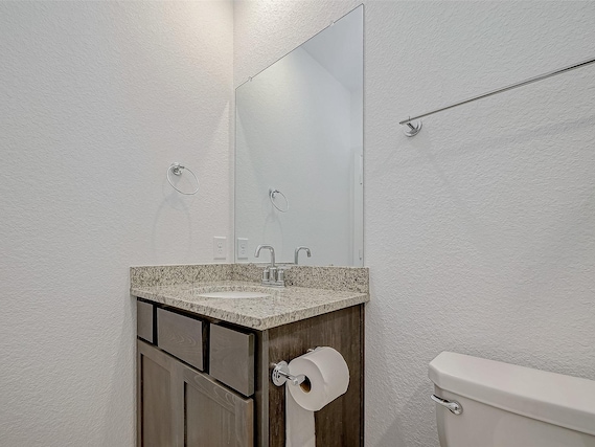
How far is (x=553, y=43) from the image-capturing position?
0.79m

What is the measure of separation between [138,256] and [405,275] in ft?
3.51

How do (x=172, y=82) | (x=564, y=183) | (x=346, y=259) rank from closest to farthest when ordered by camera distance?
(x=564, y=183) → (x=346, y=259) → (x=172, y=82)

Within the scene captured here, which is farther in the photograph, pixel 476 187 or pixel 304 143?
pixel 304 143

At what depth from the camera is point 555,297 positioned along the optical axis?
766 mm

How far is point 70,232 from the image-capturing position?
3.64ft

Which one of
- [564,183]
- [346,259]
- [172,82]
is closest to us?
[564,183]

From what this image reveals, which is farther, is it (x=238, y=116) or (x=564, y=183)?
(x=238, y=116)

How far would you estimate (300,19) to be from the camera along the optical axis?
140cm

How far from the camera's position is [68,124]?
1.12 m

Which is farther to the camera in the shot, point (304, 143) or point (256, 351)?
point (304, 143)

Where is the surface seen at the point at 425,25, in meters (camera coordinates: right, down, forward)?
(0.42, -0.65, 1.01)

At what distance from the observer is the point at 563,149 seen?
76 cm

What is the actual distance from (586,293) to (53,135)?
167 cm

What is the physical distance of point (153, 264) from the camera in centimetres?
132

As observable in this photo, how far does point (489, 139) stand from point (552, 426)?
69 cm

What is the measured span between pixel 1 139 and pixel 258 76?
42.7 inches

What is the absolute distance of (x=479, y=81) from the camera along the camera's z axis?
2.95ft

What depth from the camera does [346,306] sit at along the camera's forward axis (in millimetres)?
1009

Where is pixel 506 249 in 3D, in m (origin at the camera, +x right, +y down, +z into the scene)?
(0.56, 0.07, 0.83)

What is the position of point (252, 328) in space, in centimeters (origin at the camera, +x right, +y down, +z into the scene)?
(-11, 26, 75)

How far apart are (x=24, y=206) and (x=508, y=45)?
1.58 meters

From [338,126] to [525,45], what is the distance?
24.4 inches
